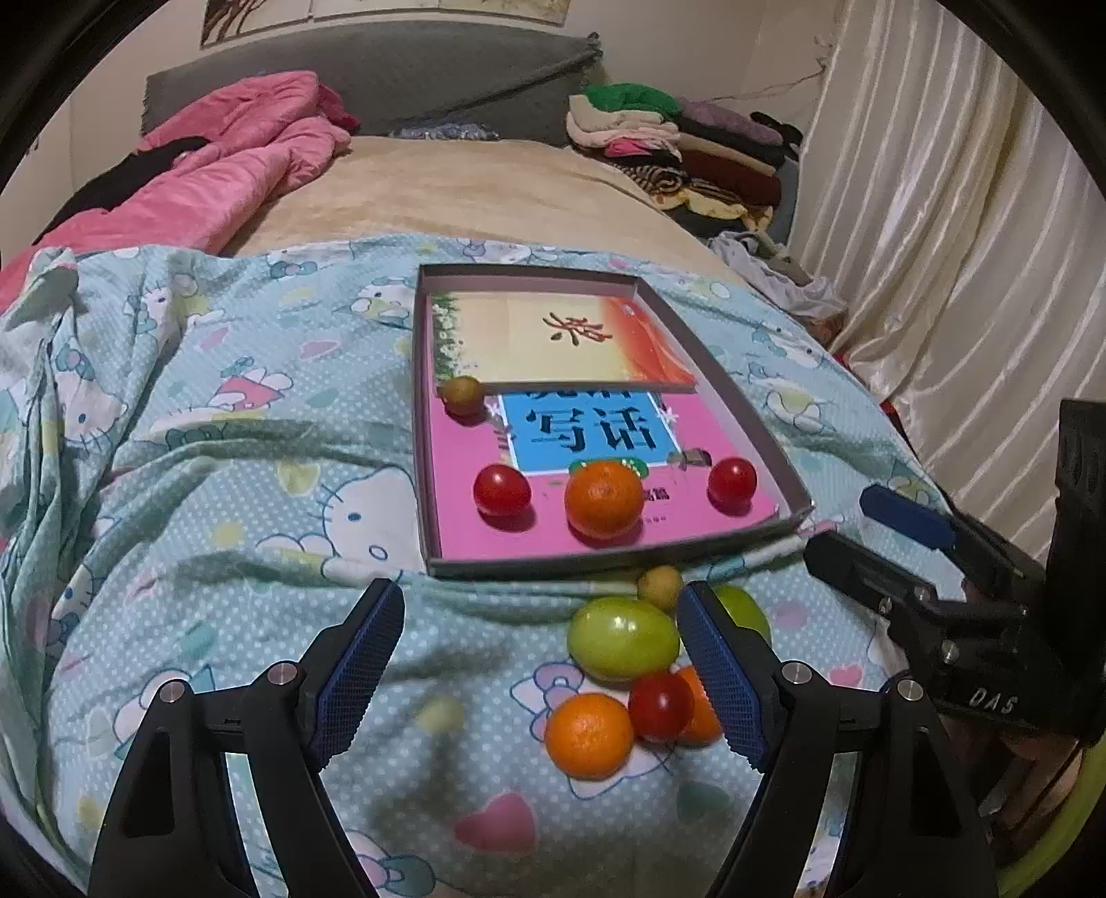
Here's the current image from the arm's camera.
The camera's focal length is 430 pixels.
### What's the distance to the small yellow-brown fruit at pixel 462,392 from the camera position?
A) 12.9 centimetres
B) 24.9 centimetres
B

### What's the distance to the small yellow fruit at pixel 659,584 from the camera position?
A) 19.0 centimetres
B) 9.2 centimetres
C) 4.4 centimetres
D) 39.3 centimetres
A

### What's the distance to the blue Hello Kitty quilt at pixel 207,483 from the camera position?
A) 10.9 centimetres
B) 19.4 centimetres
B

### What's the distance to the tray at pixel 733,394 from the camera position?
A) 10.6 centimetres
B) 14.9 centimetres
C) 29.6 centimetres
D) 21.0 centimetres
C

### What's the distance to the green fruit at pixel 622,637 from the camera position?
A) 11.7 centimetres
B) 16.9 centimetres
B

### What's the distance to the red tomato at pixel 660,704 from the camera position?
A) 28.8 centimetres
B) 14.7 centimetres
B

